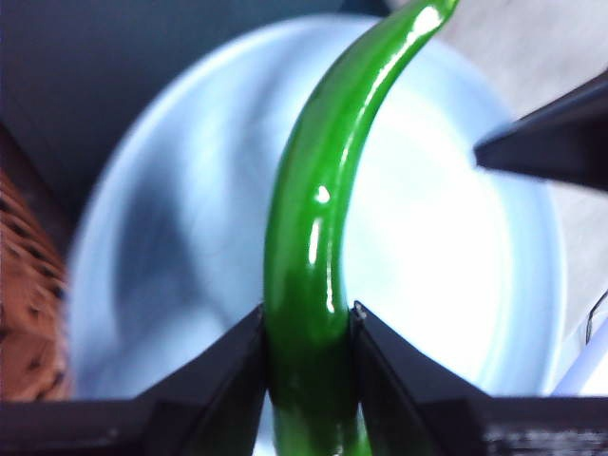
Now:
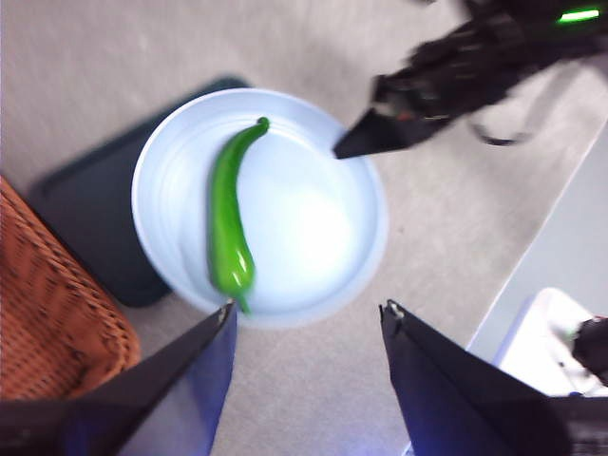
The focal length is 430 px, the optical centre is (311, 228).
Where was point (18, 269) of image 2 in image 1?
out of view
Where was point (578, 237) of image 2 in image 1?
out of view
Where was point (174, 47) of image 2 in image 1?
out of view
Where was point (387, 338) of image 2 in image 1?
on the gripper
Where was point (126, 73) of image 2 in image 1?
out of view
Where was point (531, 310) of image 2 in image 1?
out of view
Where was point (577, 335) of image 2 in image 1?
out of view
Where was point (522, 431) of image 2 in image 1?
on the gripper
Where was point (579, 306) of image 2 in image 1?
out of view
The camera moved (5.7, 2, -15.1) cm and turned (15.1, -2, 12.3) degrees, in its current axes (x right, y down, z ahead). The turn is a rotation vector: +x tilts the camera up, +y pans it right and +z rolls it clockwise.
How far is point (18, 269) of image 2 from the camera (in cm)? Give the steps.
Same point in image 1: out of view, so can't triangulate
Depth by eye ≈ 35.2 cm
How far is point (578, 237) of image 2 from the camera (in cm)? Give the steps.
Same point in image 1: out of view, so can't triangulate
Depth by eye ≈ 55.1 cm
